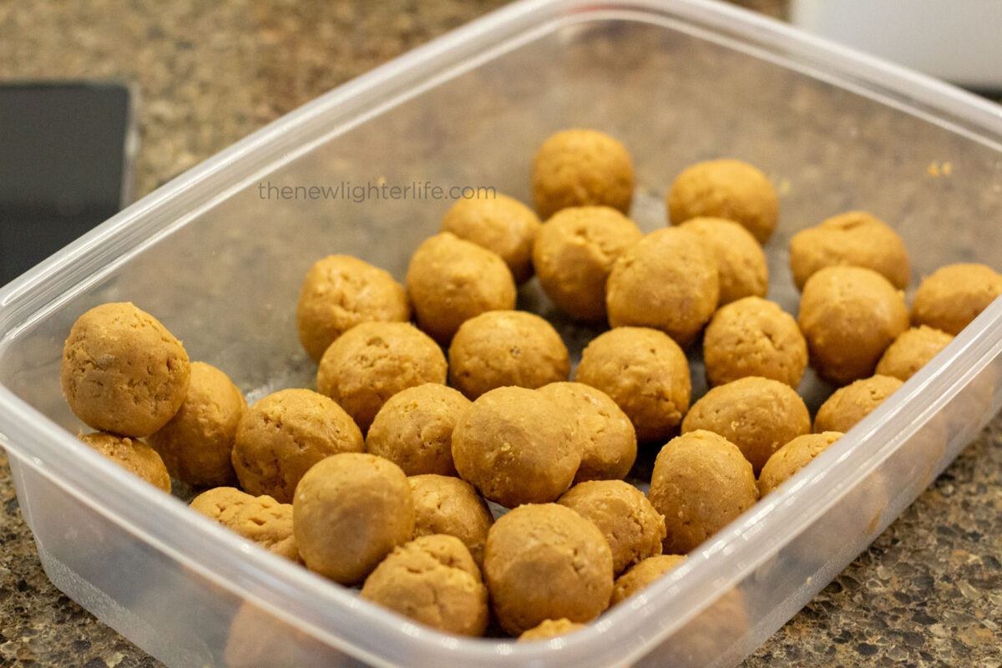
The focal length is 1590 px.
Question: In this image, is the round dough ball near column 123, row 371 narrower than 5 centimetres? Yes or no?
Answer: yes

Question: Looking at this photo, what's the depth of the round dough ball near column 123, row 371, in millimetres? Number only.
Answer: 348

